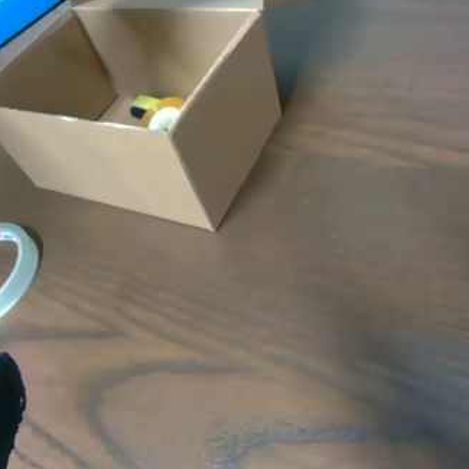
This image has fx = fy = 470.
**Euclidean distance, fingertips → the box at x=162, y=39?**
0.37 metres

